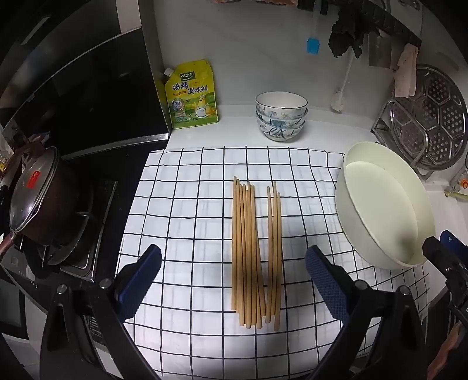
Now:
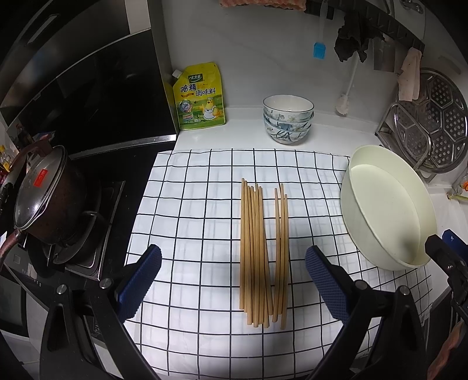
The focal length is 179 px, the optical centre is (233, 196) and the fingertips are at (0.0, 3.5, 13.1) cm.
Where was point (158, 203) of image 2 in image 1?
[150, 202]
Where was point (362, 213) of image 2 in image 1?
[357, 211]
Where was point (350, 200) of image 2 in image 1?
[345, 198]
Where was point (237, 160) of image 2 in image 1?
[229, 159]
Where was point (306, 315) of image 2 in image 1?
[301, 316]
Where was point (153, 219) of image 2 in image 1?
[144, 219]
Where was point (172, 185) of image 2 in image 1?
[164, 185]
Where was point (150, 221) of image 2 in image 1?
[142, 221]
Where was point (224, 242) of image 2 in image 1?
[216, 242]
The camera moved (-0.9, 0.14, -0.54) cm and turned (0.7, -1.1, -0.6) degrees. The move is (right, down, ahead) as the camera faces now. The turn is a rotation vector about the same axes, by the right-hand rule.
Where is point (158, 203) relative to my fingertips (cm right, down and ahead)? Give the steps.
Same point in image 1: (150, 202)
Lens distortion: small
Without the rotation = (150, 202) rotated by (-0.7, 1.1, 0.6) degrees = (154, 203)
Parallax in x = 154 - 158 = -4 px, too small to triangulate
Estimated depth ≈ 31.8 cm
Right of the camera ≈ -14.2 cm
Down from the camera ≈ 1.3 cm
From the fingertips = (right, down, depth) - fingertips = (-14.2, 1.3, 31.8) - (0.0, 3.5, 13.1) = (-14.2, -2.2, 18.7) cm
Would closing now pinch that exact spot? no
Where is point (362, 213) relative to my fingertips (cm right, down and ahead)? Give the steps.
Same point in image 1: (357, 211)
Lens distortion: too large to triangulate
Estimated depth ≈ 22.0 cm
Right of the camera ≈ 19.7 cm
Down from the camera ≈ 2.6 cm
From the fingertips = (right, down, depth) - fingertips = (19.7, 2.6, 22.0) - (0.0, 3.5, 13.1) = (19.7, -0.9, 8.9) cm
Would closing now pinch that exact spot? no
